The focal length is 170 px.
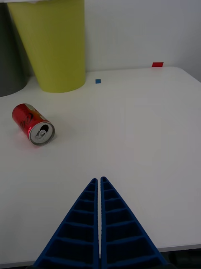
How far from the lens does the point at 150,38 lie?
0.60 m

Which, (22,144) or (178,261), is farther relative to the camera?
(22,144)

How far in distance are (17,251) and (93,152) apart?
18.1cm

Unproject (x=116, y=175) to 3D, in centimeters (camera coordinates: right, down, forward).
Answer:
(2.9, 6.4, 26.9)

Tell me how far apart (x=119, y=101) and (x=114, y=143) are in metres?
0.18

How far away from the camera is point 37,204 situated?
9.20 inches

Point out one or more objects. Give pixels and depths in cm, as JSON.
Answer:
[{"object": "light green bin", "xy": [52, 44], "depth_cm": 42.0}, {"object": "can", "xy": [33, 124], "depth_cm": 30.4}]

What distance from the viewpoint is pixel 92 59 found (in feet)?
2.08

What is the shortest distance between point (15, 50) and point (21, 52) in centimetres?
8.4

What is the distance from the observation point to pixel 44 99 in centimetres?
48.7

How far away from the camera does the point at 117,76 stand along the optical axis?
60.7 cm

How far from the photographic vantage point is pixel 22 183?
26.3 cm

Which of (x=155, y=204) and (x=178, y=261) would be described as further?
(x=155, y=204)

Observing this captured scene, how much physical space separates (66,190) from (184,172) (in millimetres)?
192

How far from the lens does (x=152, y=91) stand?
50.1 centimetres

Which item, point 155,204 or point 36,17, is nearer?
point 155,204

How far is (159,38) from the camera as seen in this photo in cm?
59.9

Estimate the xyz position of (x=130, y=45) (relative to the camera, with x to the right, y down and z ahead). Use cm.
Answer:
(12.0, -33.5, 60.9)
